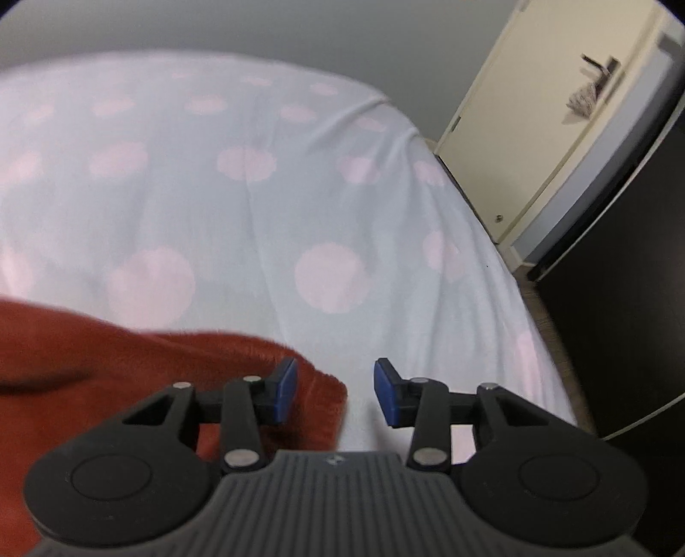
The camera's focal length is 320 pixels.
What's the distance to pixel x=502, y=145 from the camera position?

126.8 cm

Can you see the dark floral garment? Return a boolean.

false

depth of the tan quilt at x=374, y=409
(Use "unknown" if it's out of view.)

unknown

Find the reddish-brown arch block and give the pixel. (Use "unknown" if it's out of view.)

unknown

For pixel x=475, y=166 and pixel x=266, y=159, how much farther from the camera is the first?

111.2 cm

